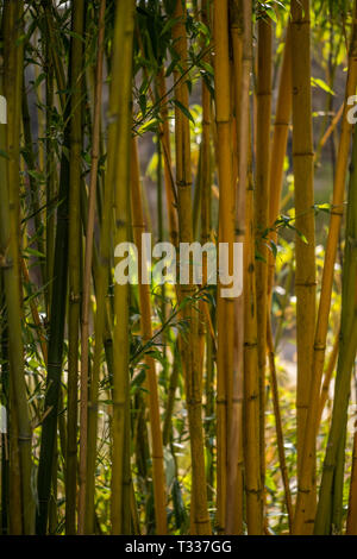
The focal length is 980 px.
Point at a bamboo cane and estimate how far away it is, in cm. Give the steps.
Location: (262, 203)
Edges: (262, 18), (262, 485)
Span in the image = 485 − 18 = 467 px
Real span ≈ 114.6 cm
Distance = focal length × real span ÷ span in the image = 980 × 114.6 ÷ 467 = 240.5 cm
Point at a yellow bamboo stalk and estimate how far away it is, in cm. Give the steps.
Location: (149, 360)
Edges: (135, 143), (163, 532)
Span in the image = √((163 − 135)² + (532 − 143)²) = 390 px
Real span ≈ 98.4 cm
Distance = focal length × real span ÷ span in the image = 980 × 98.4 ÷ 390 = 247.3 cm
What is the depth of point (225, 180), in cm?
203.4
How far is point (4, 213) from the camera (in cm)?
187.2
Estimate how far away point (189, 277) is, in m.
2.270
